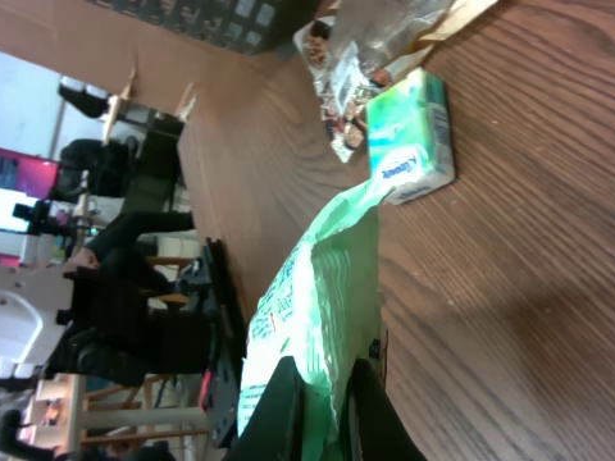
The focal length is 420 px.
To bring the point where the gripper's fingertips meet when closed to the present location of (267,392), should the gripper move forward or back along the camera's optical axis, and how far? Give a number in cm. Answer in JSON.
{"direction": "back", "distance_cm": 1.8}

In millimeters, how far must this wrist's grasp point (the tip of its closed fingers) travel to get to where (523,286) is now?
142

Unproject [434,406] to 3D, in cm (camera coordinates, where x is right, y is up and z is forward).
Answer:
(7.1, -9.8, 22.6)

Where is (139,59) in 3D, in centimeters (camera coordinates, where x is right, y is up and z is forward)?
(-32.3, 33.1, 82.4)

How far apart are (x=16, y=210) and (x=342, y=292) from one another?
322.9 centimetres

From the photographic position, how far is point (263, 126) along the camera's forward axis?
1.722ft

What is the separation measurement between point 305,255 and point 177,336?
355mm

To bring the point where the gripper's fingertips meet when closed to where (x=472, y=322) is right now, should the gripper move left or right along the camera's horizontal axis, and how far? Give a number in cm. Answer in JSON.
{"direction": "right", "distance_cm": 8.1}

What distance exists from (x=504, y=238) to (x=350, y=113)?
0.15 metres

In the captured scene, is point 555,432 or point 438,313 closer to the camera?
point 555,432

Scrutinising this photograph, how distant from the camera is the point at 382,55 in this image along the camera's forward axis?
285 millimetres

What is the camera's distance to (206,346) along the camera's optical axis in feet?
1.41

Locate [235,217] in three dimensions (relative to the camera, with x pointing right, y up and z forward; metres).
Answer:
(-0.091, 0.017, 0.540)

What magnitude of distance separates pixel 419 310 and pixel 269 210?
24.6cm

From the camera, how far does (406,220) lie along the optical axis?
0.28 metres

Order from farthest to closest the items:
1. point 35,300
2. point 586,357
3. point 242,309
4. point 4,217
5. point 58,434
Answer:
1. point 4,217
2. point 58,434
3. point 242,309
4. point 35,300
5. point 586,357

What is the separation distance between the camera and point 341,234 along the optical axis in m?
0.10

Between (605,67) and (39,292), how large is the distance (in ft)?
1.32

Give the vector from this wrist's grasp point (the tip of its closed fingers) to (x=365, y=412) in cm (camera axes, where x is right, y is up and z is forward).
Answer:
(0.2, 0.4, -2.7)

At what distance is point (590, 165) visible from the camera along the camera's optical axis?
18.0 centimetres

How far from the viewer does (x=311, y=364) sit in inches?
3.29

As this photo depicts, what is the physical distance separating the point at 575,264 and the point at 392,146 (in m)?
0.13

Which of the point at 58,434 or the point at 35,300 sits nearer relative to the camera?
the point at 35,300

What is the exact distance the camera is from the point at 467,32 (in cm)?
26.1

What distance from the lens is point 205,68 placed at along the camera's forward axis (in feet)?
2.77

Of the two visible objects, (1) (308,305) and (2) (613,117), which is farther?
(2) (613,117)

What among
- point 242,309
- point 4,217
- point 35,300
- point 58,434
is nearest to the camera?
point 35,300
